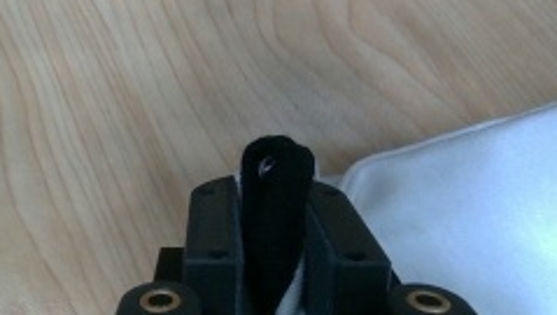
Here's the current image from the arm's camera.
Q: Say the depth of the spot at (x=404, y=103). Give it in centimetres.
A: Approximately 15.3 centimetres.
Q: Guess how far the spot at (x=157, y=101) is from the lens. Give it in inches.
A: Approximately 5.5 inches.
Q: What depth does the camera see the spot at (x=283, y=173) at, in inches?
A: Approximately 3.5 inches.
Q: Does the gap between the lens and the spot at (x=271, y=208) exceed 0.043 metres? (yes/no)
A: Yes.
